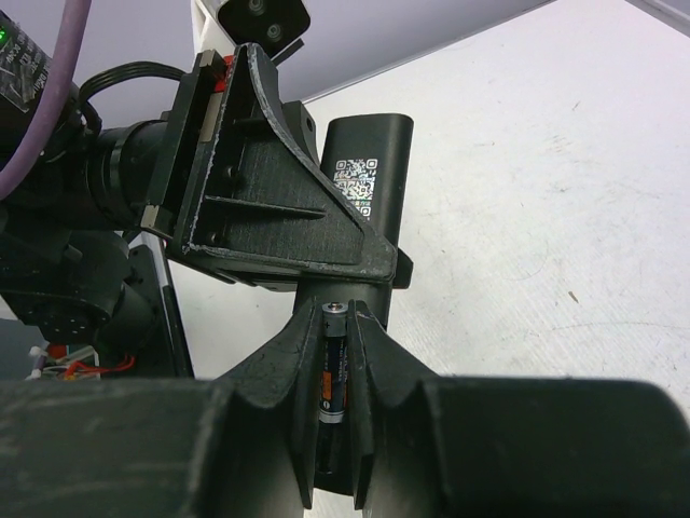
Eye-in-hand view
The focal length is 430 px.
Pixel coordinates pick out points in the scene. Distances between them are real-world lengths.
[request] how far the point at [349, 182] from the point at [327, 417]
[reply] About 0.094 m.
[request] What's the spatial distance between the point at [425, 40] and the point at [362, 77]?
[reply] About 0.136 m.
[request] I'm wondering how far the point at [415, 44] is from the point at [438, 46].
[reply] About 0.053 m.
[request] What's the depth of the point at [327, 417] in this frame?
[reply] About 0.129 m.
